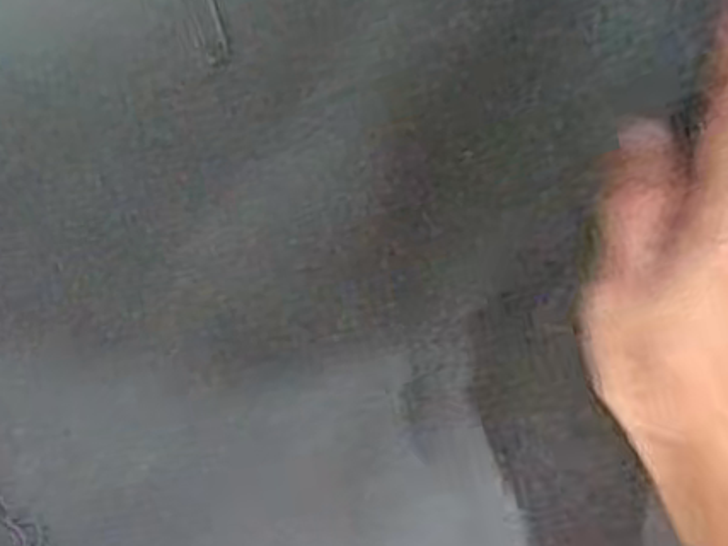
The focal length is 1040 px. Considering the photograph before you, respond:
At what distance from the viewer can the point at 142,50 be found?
0.44 m

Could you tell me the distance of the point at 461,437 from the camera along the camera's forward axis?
0.43m

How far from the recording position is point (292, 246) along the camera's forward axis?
436mm

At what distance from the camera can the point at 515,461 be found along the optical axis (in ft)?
1.42

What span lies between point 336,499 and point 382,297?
0.08m

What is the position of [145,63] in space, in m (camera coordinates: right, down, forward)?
(-0.092, -0.088, 0.441)

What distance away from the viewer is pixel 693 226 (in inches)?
14.83

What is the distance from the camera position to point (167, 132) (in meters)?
0.44

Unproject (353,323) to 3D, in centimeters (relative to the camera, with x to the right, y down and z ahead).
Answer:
(-0.5, 2.1, 43.2)

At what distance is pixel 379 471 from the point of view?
1.401 feet

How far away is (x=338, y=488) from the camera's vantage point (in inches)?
16.80

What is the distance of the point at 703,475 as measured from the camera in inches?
14.37

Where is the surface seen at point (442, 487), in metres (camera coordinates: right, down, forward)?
(0.030, 0.086, 0.427)
